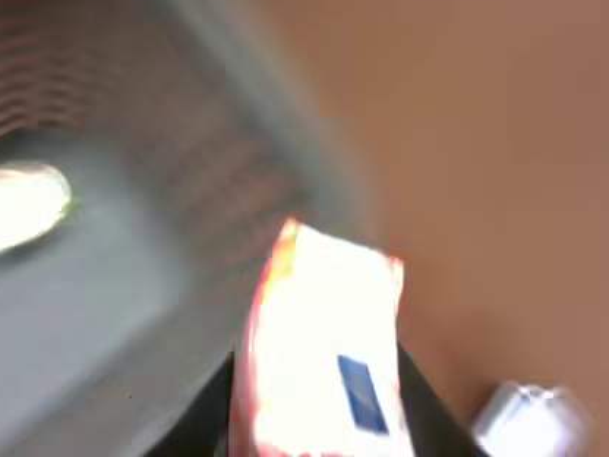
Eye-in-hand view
**Question:** How far should you strafe to line up with the white-orange packet at x=319, y=318? Measure in millimetres.
**Answer:** Should be 1 mm to the right.

**Question:** Up or down, and how much, to bring the fingers in line with the white-orange packet at x=319, y=318 in the wrist camera picture? Measure in millimetres.
**Answer:** Offset is 26 mm up.

